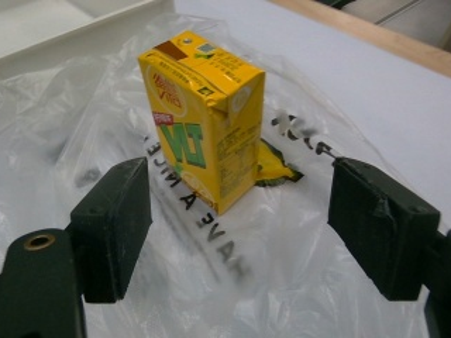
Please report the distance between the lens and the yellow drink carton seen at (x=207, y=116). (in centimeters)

15.5 centimeters

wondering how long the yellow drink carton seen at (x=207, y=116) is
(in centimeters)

11.7 centimeters

